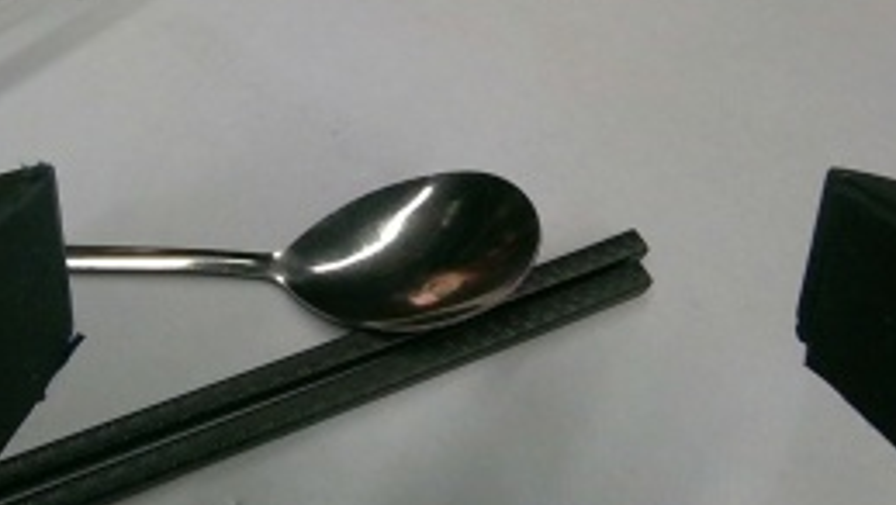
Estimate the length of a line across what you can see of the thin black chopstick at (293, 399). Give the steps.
Physical size: about 1.2 cm
Opposite edges: (279, 361), (303, 423)
Apparent size = sqrt((303 - 279)^2 + (423 - 361)^2) = 66 px
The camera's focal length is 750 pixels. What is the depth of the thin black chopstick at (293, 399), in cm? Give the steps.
Depth = focal length * physical size / apparent size = 750 * 1.2 / 66 = 13.6 cm
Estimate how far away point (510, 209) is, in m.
0.152
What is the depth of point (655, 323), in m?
0.161
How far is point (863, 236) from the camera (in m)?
0.074
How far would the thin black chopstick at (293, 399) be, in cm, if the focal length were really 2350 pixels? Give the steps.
Depth = focal length * physical size / apparent size = 2350 * 1.2 / 66 = 42.7 cm
